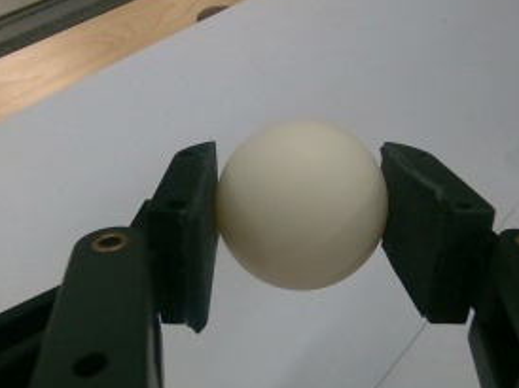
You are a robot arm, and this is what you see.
A grasp on the white ball @ (302, 192) requires a jaw opening of about 0.043 m.
